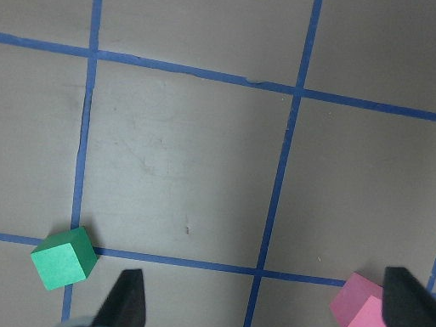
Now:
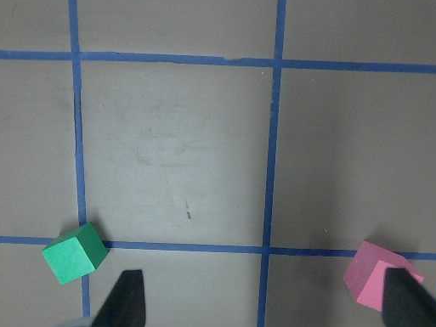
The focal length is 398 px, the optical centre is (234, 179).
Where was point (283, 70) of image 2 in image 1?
[302, 99]
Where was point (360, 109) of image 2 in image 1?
[370, 147]
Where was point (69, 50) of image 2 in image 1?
[86, 46]
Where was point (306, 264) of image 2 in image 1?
[296, 290]
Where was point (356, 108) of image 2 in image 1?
[366, 145]
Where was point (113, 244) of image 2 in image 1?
[105, 251]
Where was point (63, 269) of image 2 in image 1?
[51, 275]
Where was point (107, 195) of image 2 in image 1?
[105, 201]
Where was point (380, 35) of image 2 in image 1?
[398, 79]
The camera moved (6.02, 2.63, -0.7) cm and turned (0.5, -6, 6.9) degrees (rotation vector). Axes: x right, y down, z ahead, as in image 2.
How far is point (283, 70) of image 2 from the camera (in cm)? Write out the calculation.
In image 1: (302, 99)
Lens distortion: small
Without the rotation = (302, 99) rotated by (-0.5, 6, -6.9) degrees = (335, 91)
Disparity in x = 335 - 283 = 52 px
Pixels from centre = 335 - 234 = 101 px
Depth = (focal length * move right - pixels from centre * move ahead) / disparity = (398 * 6.02 - 101 * (-0.7)) / 52 = (2395.96 - (-70.7)) / 52 = 2466.66 / 52 = 47.4 cm
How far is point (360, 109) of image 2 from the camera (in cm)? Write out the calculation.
In image 1: (370, 147)
Lens distortion: small
Without the rotation = (370, 147) rotated by (-0.5, 6, -6.9) degrees = (413, 130)
Disparity in x = 413 - 360 = 53 px
Pixels from centre = 413 - 234 = 179 px
Depth = (focal length * move right - pixels from centre * move ahead) / disparity = (398 * 6.02 - 179 * (-0.7)) / 53 = (2395.96 - (-125.3)) / 53 = 2521.26 / 53 = 47.6 cm
